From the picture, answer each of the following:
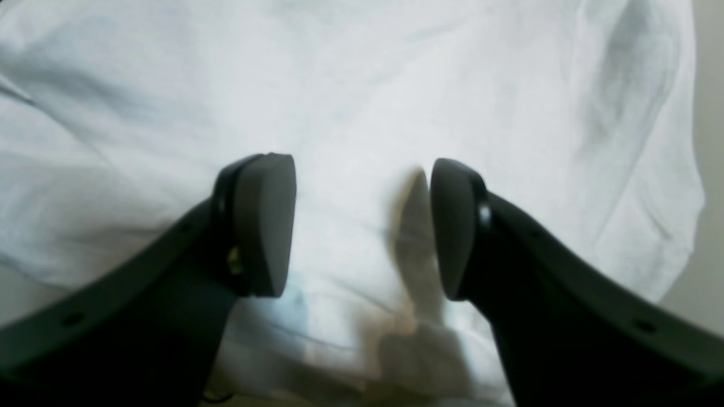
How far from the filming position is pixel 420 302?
0.422 feet

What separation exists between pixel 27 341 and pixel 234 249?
41 mm

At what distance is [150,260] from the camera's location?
0.220 feet

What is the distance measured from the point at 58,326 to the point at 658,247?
203 millimetres

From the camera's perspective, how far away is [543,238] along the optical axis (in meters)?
0.073

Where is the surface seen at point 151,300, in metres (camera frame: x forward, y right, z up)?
(0.061, -0.040, -0.018)

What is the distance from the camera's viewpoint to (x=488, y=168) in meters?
0.135

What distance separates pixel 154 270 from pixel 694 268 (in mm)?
213

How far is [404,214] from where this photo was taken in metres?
0.129

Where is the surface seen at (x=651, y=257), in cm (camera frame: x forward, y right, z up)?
(14.6, 12.9, -2.4)

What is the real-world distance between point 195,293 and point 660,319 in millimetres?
89

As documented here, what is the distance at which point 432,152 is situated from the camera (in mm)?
132

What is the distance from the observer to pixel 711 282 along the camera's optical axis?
0.503 feet

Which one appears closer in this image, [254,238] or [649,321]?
[649,321]

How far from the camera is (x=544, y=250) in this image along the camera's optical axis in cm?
7.0

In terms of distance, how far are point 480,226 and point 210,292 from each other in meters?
0.067

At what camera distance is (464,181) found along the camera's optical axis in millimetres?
87

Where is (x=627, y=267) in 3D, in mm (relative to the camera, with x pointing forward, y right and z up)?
(145, 117, -28)

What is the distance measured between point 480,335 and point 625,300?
0.261ft
